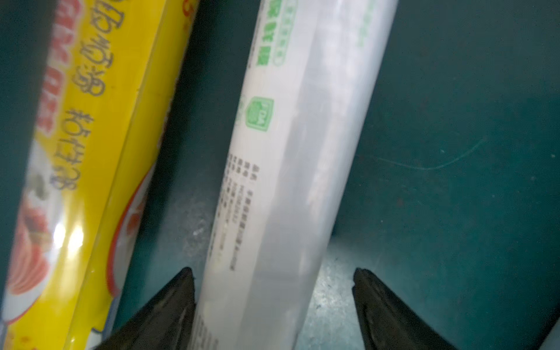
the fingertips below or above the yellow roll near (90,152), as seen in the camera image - below
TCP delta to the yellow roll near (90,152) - left: 6.5 centimeters / up: 6.2 centimeters / forward: 0.1 centimeters
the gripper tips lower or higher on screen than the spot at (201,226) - lower
